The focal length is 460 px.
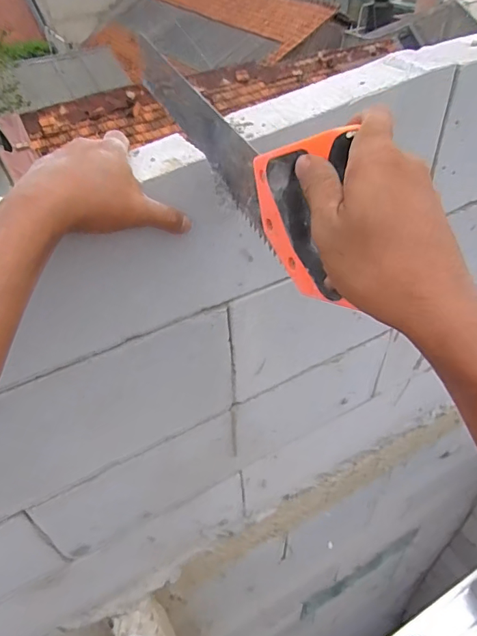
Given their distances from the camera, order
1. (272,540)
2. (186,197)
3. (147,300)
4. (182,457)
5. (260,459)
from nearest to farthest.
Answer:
(186,197) → (147,300) → (182,457) → (260,459) → (272,540)

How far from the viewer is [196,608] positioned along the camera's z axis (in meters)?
1.119

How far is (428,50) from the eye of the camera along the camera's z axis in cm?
53.5

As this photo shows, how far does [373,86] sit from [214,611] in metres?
1.292

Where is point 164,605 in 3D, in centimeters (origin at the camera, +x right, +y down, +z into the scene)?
(-15.5, 60.1, 95.7)

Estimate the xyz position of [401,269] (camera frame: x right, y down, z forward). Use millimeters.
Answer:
(81, -24, 228)

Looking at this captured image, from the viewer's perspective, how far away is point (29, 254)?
0.967ft

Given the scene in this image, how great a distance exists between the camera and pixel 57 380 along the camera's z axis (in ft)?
1.524

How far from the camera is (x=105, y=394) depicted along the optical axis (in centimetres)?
51.3

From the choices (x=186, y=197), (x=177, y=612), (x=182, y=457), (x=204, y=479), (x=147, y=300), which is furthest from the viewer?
(x=177, y=612)

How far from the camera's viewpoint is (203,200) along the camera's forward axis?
16.87 inches

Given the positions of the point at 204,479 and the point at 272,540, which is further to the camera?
the point at 272,540

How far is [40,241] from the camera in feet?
0.985

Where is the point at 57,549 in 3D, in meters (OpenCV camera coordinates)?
(-0.266, 0.339, 0.672)

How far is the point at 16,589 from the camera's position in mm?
684

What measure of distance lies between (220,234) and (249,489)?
1.951 feet

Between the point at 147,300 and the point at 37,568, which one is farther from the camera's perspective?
the point at 37,568

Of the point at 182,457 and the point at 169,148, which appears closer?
the point at 169,148

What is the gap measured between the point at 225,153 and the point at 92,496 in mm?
477

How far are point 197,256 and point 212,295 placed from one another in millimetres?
58

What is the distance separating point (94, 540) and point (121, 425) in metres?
0.264

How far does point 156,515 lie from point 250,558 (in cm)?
50.1

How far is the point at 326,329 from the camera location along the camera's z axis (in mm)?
662
